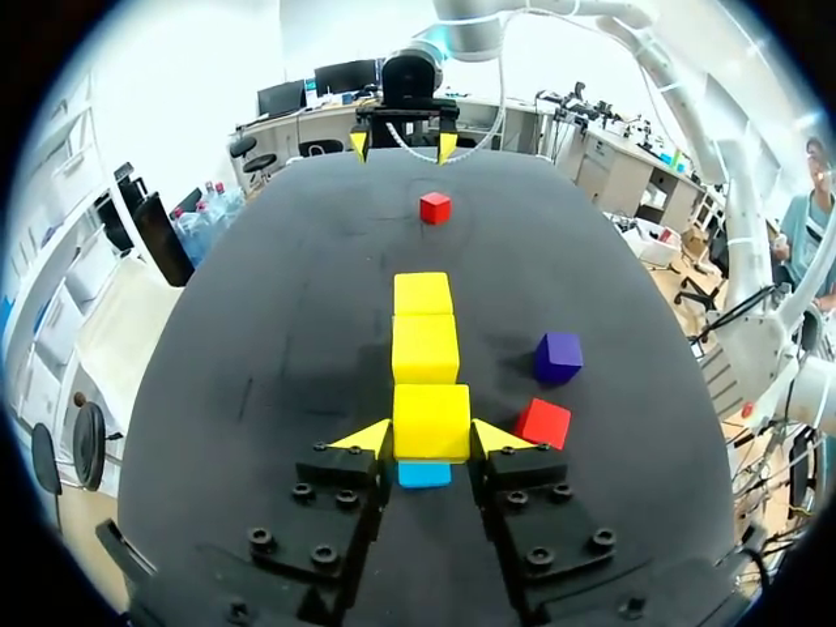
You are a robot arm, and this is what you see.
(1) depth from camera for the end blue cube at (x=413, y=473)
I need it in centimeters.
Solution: 14.1cm
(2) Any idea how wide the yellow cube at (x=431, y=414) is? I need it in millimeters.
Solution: 31mm
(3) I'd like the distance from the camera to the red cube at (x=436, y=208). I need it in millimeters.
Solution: 334mm
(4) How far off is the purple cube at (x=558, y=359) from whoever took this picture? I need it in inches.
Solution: 7.5in
